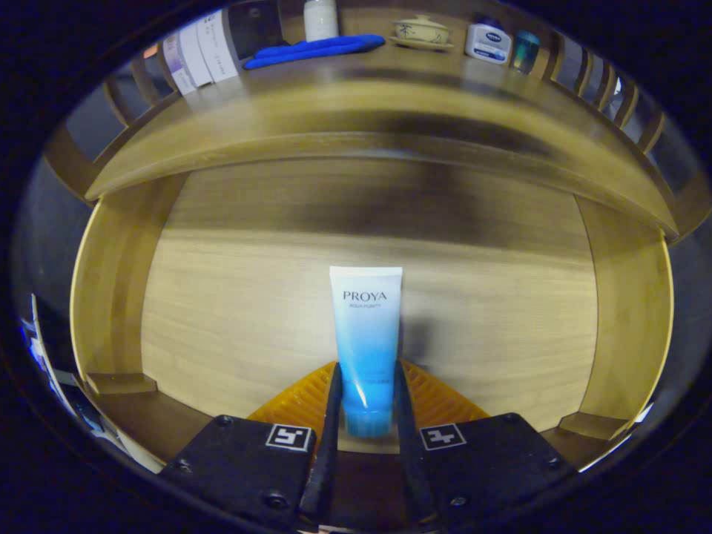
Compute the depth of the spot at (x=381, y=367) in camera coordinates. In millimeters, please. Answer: Somewhere near 118 mm.
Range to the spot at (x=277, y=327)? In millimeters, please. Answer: About 172 mm from the camera.
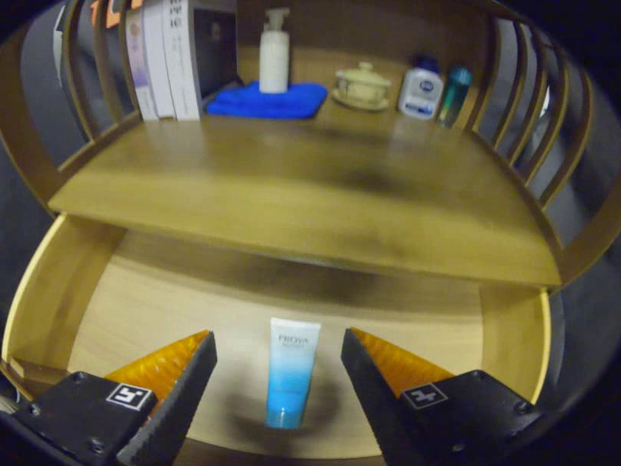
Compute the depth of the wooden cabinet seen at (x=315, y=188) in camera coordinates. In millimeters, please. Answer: Somewhere near 175 mm.
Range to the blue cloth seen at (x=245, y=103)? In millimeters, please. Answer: About 258 mm from the camera.
